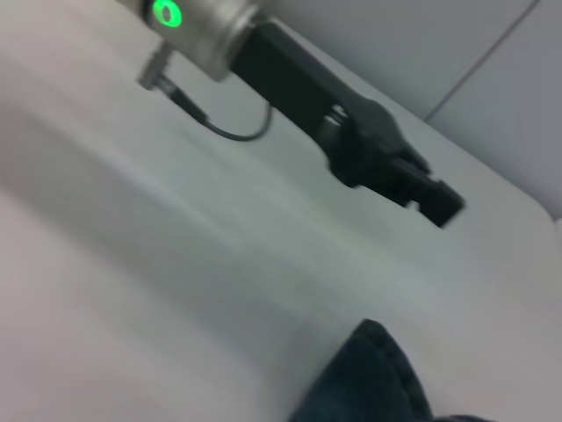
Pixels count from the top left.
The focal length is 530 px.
* **direct distance the spot at pixel (38, 283)–the spot at pixel (471, 135) (inches):** 20.0
* **greater camera distance (the spot at pixel (471, 135), the spot at pixel (508, 322)):** spot at pixel (471, 135)
* **camera depth of the spot at pixel (327, 266) (inches):** 15.3
* **the spot at pixel (38, 283) camera range (inches):** 10.7
* **the spot at pixel (321, 323) camera distance (inches):** 13.8
* **depth to the spot at pixel (71, 108) (inches):** 14.0
* **lens-to-spot at pixel (407, 364) distance (inches):** 12.7
